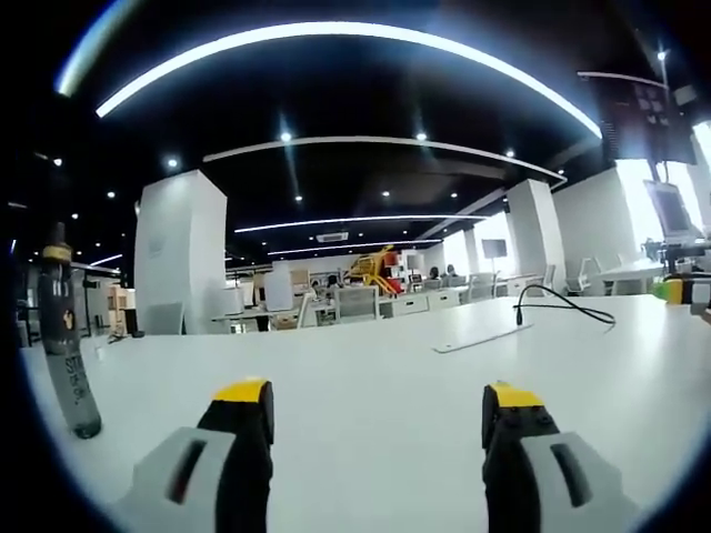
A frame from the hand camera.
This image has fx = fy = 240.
From this vantage point, how far off is the point at (438, 106) in cm? Return JSON. Answer: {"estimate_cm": 222}
Depth of the point at (309, 91) from the viewer in cm? Return JSON. Answer: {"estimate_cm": 183}
Can you tell how far the point at (511, 310) is from the camera in cm? Return JSON. Answer: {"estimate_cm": 77}
From this vantage point, how far off is the point at (421, 221) in cm? Return JSON. Answer: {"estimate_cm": 572}
